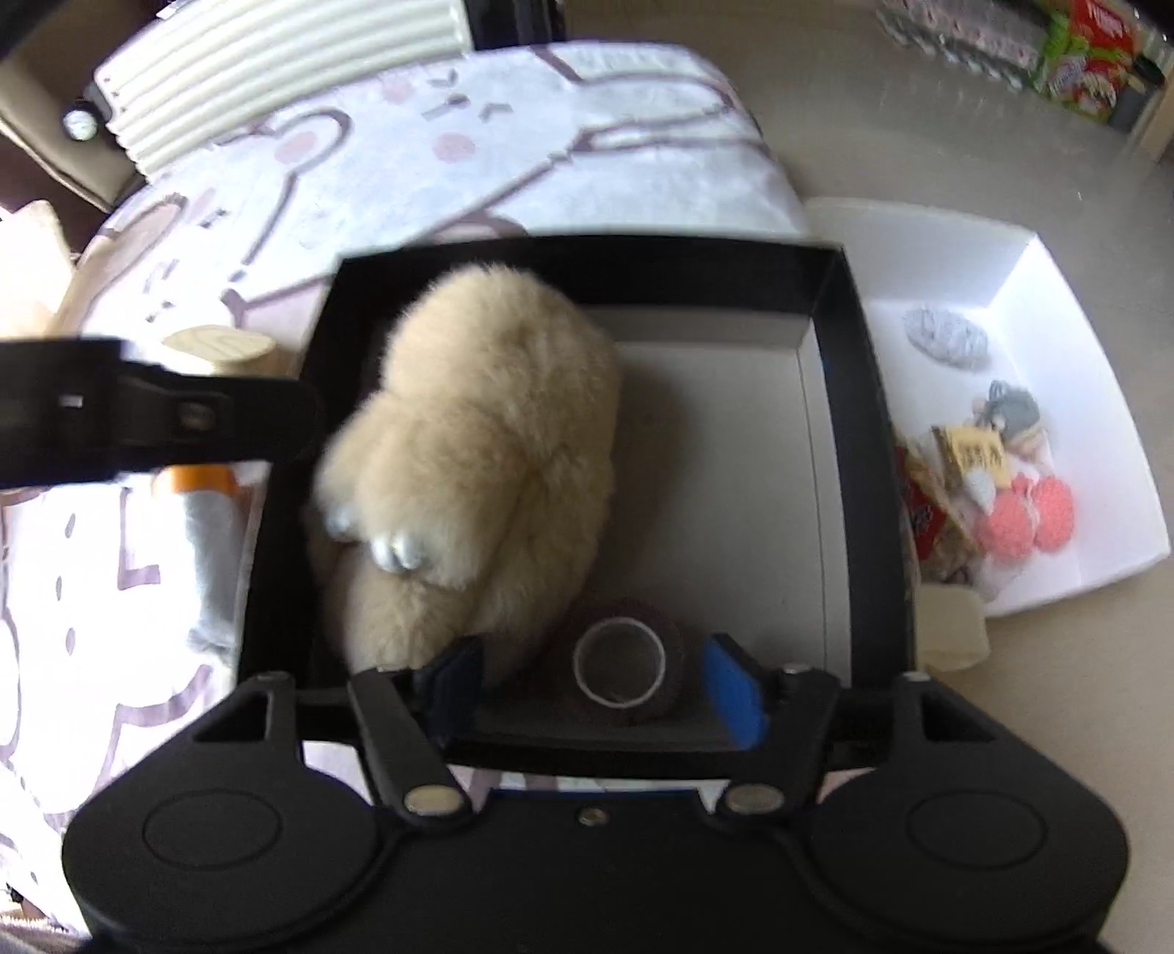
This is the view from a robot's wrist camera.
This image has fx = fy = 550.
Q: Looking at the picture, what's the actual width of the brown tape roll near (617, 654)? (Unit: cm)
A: 4.3cm wide.
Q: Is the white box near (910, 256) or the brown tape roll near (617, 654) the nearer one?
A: The nearer one is the brown tape roll.
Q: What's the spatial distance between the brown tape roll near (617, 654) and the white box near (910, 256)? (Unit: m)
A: Around 0.435m, point to point.
